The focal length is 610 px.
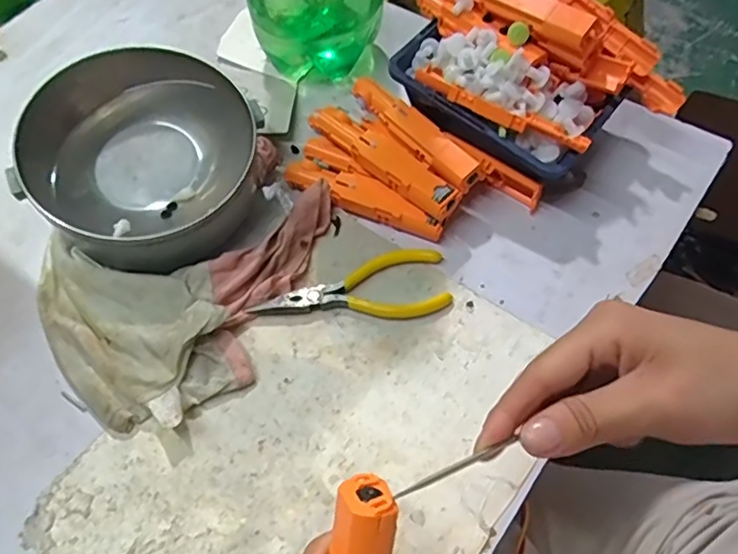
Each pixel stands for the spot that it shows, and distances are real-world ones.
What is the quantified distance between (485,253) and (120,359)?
239 millimetres

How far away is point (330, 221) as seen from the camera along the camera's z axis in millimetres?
421

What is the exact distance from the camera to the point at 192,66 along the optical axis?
40.3 centimetres

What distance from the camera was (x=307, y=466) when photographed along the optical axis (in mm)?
339

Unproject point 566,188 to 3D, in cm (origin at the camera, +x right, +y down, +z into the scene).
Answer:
(13.9, -6.2, 42.6)

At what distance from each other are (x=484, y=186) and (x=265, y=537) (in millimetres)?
268

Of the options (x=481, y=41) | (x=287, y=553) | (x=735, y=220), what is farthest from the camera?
(x=735, y=220)

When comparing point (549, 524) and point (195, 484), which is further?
point (549, 524)

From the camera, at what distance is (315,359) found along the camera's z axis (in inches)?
14.67

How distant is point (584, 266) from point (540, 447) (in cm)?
18.6

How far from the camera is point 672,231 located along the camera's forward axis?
400mm

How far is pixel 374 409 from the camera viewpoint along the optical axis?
1.159 feet

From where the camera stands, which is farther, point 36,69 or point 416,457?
point 36,69

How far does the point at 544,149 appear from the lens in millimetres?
390

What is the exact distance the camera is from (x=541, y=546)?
434 millimetres

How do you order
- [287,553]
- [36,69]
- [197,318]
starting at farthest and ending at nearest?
1. [36,69]
2. [197,318]
3. [287,553]

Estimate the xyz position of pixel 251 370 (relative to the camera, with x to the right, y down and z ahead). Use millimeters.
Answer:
(-71, 56, 364)

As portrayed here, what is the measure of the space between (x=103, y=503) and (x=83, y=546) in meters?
0.02

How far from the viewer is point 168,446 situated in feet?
1.15

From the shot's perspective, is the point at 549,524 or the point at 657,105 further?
the point at 549,524

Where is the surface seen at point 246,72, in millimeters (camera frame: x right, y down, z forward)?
(-102, -169, 502)

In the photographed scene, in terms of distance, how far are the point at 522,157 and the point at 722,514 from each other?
274mm

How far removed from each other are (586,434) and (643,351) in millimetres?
40
